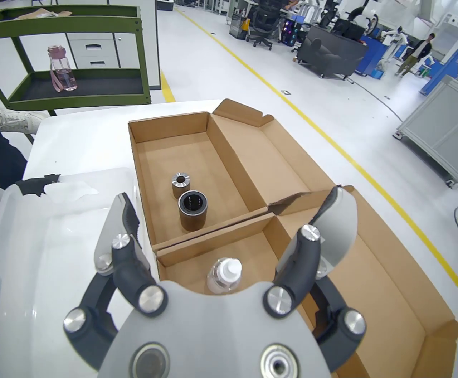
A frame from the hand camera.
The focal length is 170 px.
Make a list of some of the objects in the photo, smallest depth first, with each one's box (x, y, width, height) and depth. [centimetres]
- clear plastic bottle: [207, 257, 35, 37], 19.4 cm
- metal cylinder: [178, 190, 30, 41], 31.4 cm
- metal cylinder: [172, 172, 19, 27], 35.7 cm
- open cardboard box: [129, 100, 204, 151], 38.2 cm
- pink water bottle: [48, 45, 30, 47], 81.7 cm
- green utility cart: [0, 5, 151, 110], 90.0 cm
- gray metal cabinet: [67, 33, 60, 36], 133.7 cm
- black office chair: [246, 0, 37, 50], 294.1 cm

